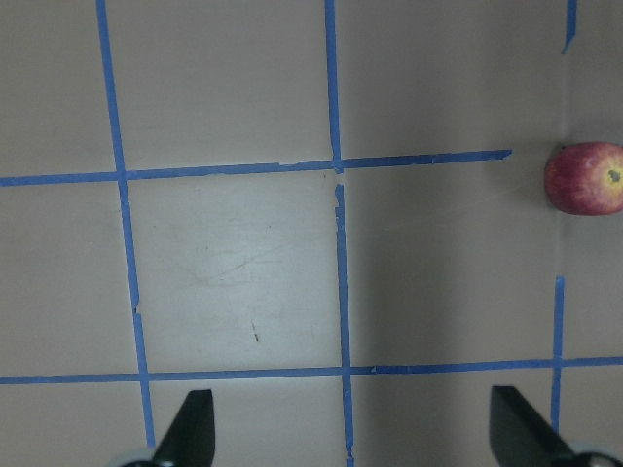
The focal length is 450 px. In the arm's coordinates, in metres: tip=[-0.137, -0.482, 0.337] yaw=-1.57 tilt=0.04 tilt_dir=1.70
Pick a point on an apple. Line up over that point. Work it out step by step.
Apple: at (585, 172)
Spot straight below the gripper: (339, 250)
Error right in the image: about 0.232 m
Error up in the image: about 0.079 m
Image right, in the arm's axes = (cos(yaw), sin(yaw)) = (cos(-1.57), sin(-1.57)) = (0.001, -1.000)
Image up, in the arm's axes = (-sin(yaw), cos(yaw)) = (1.000, 0.001)
Move = error right * image right + error up * image up = 0.232 * (0.001, -1.000) + 0.079 * (1.000, 0.001) = (0.079, -0.232) m
Target = tip + move = (-0.137, -0.482) + (0.079, -0.232) = (-0.058, -0.714) m
Length of the move = sqrt(0.079^2 + (-0.232)^2) = 0.245 m
Lined up already (within 0.02 m)? 0.245 >= 0.02, so no
